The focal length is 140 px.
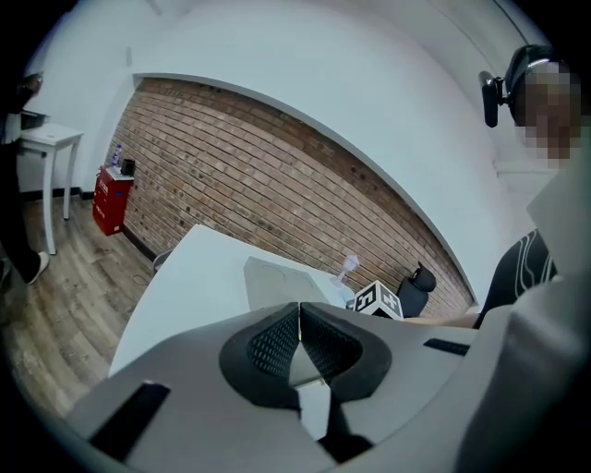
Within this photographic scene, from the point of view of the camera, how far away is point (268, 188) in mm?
781

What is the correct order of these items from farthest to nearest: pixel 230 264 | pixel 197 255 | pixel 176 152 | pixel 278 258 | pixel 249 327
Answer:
pixel 176 152 > pixel 278 258 > pixel 230 264 > pixel 197 255 > pixel 249 327

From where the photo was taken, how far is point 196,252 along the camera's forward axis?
0.33 m

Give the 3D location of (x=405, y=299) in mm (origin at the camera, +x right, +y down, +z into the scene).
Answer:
(736, 433, 745)

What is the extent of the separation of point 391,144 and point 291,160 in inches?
23.47

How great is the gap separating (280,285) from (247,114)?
0.95 meters

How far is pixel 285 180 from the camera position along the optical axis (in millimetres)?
775

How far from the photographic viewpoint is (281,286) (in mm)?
345

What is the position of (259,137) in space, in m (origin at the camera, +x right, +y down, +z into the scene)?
(-0.219, -0.578, 0.704)

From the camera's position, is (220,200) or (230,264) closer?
(230,264)

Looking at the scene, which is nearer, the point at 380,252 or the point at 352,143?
the point at 352,143

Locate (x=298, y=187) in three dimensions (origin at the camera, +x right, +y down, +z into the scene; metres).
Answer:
(0.014, -0.278, 0.789)

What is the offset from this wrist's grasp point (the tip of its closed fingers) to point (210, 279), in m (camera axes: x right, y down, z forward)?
(-0.209, 0.049, 0.177)

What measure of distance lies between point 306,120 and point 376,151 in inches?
16.35

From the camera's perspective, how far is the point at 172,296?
19.3 centimetres

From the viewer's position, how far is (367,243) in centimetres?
88.2

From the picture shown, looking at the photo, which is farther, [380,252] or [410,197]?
[380,252]

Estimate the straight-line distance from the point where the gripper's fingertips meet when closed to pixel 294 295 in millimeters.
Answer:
255

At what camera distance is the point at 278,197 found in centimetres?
79.4

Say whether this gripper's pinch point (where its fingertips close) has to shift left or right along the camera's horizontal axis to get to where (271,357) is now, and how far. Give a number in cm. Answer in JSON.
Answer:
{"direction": "left", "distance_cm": 2.3}

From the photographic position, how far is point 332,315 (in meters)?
0.09

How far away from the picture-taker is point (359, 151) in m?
0.65

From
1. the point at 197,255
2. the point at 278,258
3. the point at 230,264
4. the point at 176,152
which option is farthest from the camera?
the point at 176,152

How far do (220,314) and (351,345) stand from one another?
0.26m

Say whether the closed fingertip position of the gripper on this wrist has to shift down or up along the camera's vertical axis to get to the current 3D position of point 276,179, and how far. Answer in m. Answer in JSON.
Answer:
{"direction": "up", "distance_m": 0.378}

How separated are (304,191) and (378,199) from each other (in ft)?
1.60

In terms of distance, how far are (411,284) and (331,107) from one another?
118.5cm
